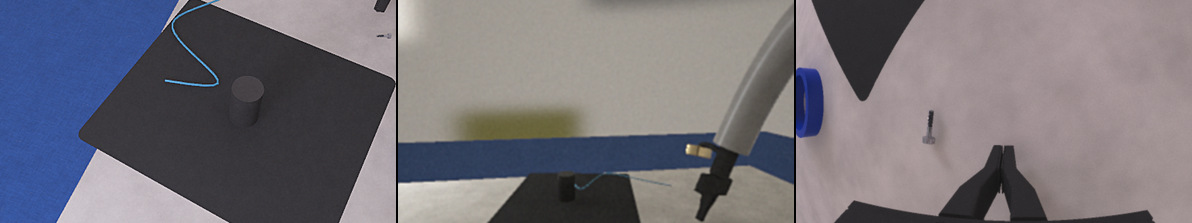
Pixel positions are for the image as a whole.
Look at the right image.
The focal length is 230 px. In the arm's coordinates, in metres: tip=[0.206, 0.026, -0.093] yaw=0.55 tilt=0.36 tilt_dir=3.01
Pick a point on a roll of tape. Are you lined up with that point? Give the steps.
Roll of tape: at (811, 102)
Going straight down, the gripper lands at: (1007, 154)
Gap right in the picture ≈ -0.250 m
Gap up in the picture ≈ 0.034 m
Picture right, in the arm's axes = (cos(yaw), sin(yaw)) = (cos(0.55), sin(0.55)) = (0.853, 0.523)
Picture up, in the arm's axes = (-sin(yaw), cos(yaw)) = (-0.523, 0.853)
Move = gap right * picture right + gap up * picture up = -0.250 * (0.853, 0.523) + 0.034 * (-0.523, 0.853) = (-0.231, -0.102) m
New position = tip + move = (0.206, 0.026) + (-0.231, -0.102) = (-0.025, -0.076) m
Length of the move = sqrt((-0.231)^2 + (-0.102)^2) = 0.253 m
Lined up (within 0.02 m)? 0.253 >= 0.02, so no
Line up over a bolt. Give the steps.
Bolt: at (929, 136)
Going straight down, the gripper lands at: (1007, 154)
Gap right in the picture ≈ -0.058 m
Gap up in the picture ≈ 0.009 m
Picture right, in the arm's axes = (cos(yaw), sin(yaw)) = (cos(0.55), sin(0.55)) = (0.853, 0.523)
Picture up, in the arm's axes = (-sin(yaw), cos(yaw)) = (-0.523, 0.853)
Move = gap right * picture right + gap up * picture up = -0.058 * (0.853, 0.523) + 0.009 * (-0.523, 0.853) = (-0.054, -0.023) m
New position = tip + move = (0.206, 0.026) + (-0.054, -0.023) = (0.152, 0.003) m
Length of the move = sqrt((-0.054)^2 + (-0.023)^2) = 0.059 m
Lined up already (within 0.02 m)? 0.059 >= 0.02, so no
